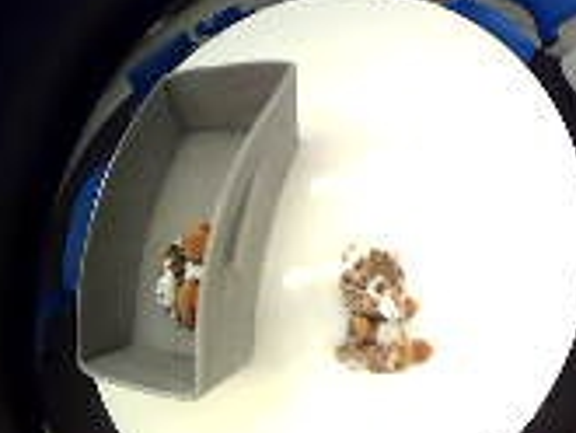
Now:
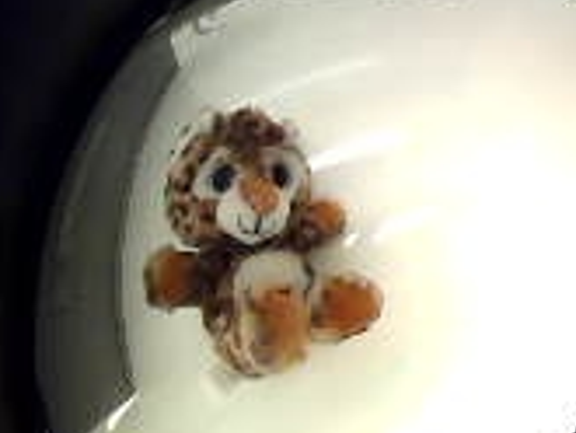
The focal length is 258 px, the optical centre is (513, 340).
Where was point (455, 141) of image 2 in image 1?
[472, 274]
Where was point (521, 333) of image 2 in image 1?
[488, 376]
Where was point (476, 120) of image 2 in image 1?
[484, 262]
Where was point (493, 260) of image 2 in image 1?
[480, 337]
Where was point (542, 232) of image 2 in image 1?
[508, 325]
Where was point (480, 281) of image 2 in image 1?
[472, 347]
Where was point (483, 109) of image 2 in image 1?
[488, 255]
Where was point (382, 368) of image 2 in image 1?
[418, 381]
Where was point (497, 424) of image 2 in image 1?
[467, 423]
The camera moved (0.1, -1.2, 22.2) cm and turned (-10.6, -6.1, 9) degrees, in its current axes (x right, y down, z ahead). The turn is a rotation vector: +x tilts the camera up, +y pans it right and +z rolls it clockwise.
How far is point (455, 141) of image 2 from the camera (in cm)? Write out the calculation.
In image 1: (472, 274)
Lens distortion: too large to triangulate
Depth ≈ 17.9 cm
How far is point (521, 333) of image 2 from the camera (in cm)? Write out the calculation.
In image 1: (488, 376)
Lens distortion: small
Corrected for the turn = (488, 376) rotated by (10.6, 6.1, -9) degrees = (518, 329)
Shift in y = 329 − 333 = -4 px, too small to triangulate
Depth ≈ 24.3 cm
